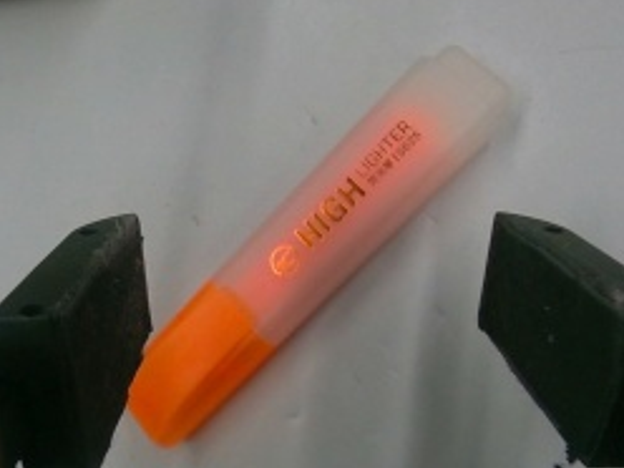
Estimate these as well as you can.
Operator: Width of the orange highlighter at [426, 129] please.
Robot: 2.4 centimeters.
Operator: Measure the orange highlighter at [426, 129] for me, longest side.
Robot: 11.9 centimeters.
